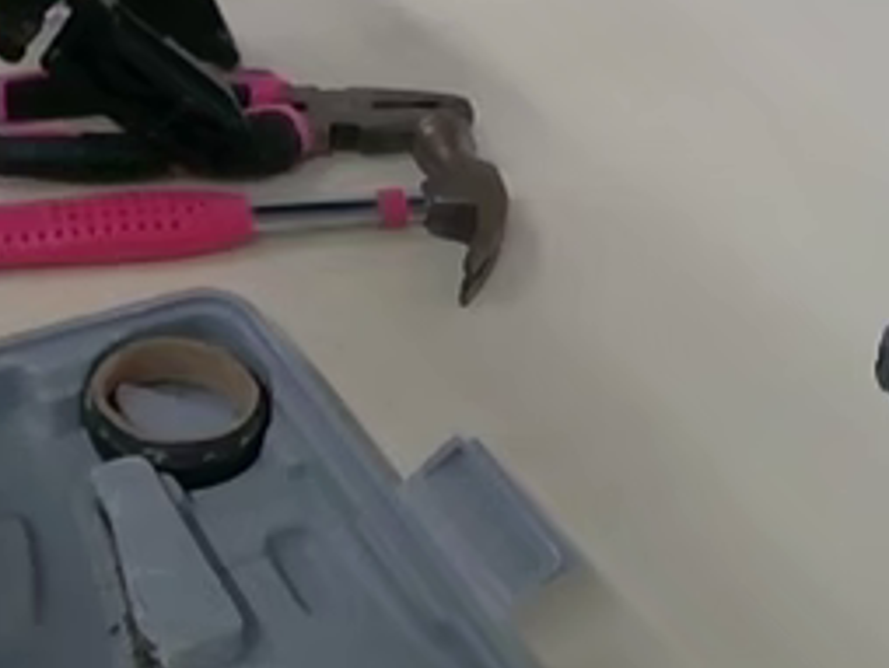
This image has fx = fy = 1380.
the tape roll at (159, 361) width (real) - 0.045 meters
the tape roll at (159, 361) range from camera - 0.333 meters
